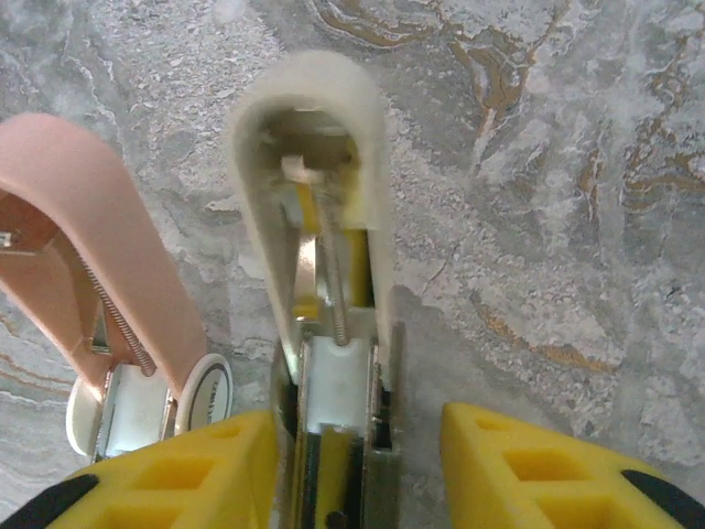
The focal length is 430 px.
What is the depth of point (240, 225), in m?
0.126
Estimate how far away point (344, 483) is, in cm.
8.6
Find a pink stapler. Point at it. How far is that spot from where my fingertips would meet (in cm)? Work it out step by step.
Where the fingertips would meet: at (358, 428), depth ≈ 9.3 cm
Pink stapler: at (67, 281), depth ≈ 8.1 cm
Ahead = object depth − fingertip depth = 8.1 − 9.3 = -1.2 cm
Right of the fingertips ≈ -5.6 cm
Down from the fingertips ≈ -3.2 cm
Distance = √(ahead² + right² + down²) = √((-1.2)² + (-5.6)² + (-3.2)²) = 6.6 cm
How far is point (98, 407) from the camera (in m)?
0.096
